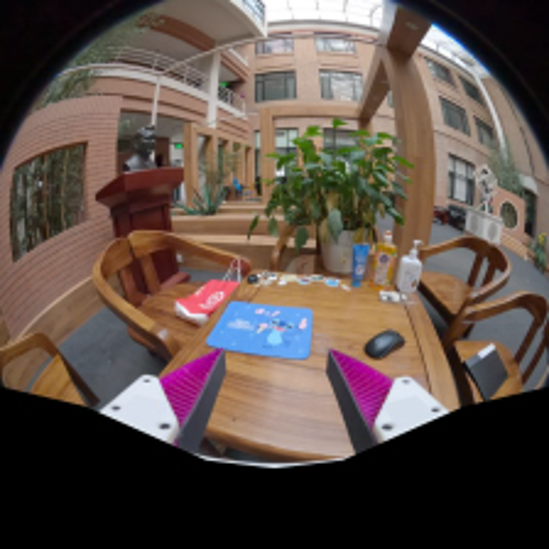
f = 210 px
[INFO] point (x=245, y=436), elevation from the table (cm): 0.0
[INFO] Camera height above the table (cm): 37.6
